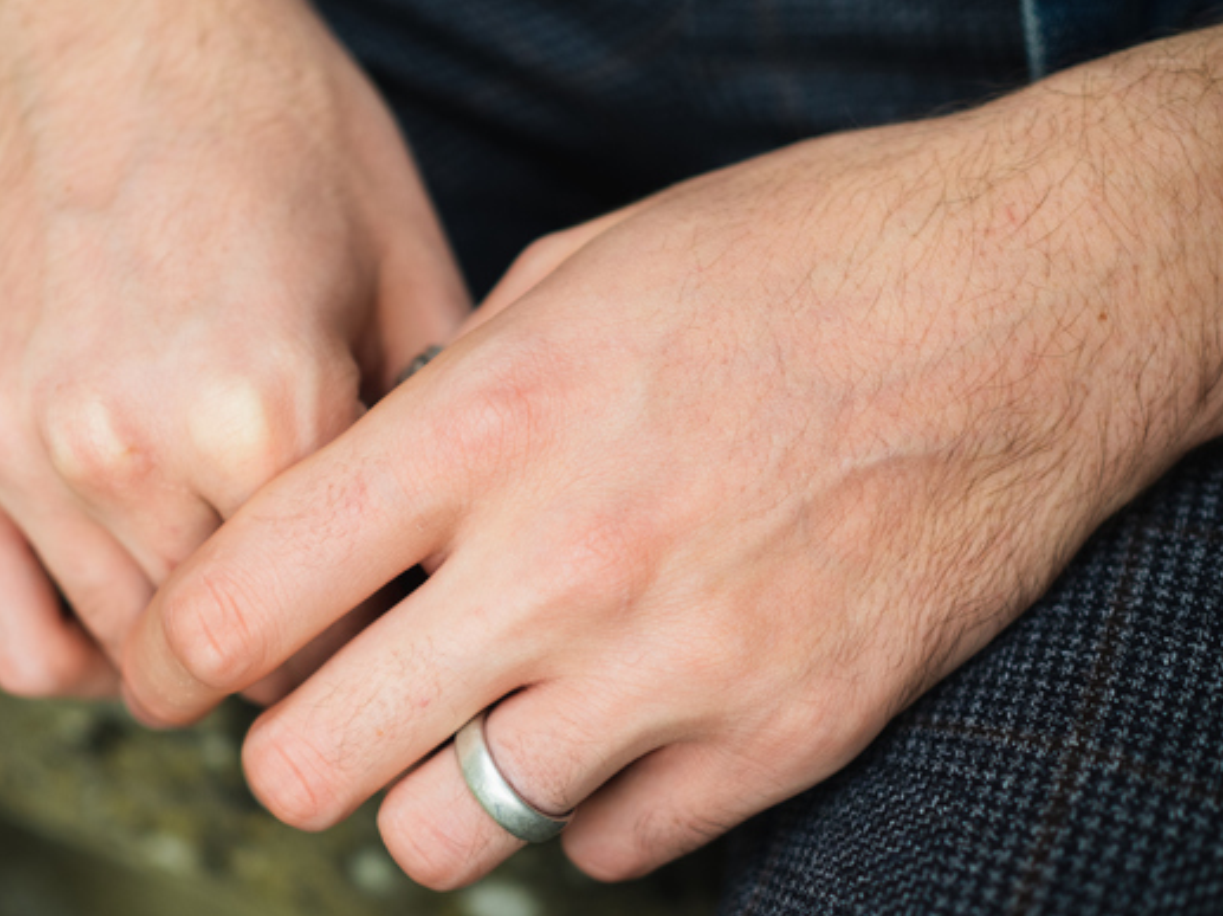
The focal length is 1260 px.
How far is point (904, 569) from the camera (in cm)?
18.2
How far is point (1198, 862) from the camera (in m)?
0.156
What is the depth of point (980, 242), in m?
0.183
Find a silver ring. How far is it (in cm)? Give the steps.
Position in the image: (502, 789)
Edge pixels: (457, 730), (545, 841)
Size in the image = sqrt((545 - 457)^2 + (841 - 730)^2) = 142 px
Real size: about 2.1 cm
Distance from the camera = focal length * real size / size in the image = 1260 * 2.1 / 142 = 18.6 cm
